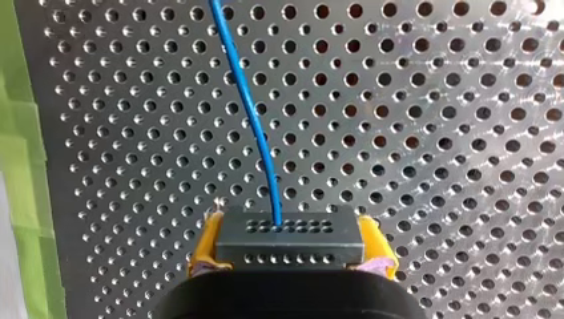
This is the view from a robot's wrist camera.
Is it more than 10 inches from the camera to the dark connector seen at (290, 235)? Write 1 for yes and 0 for no.
0
For this image, determine the depth of the perforated table seen at (440, 108). (in inches)
~9.9 inches
depth from camera for the spot at (407, 109)
(in inches)
~10.1 inches
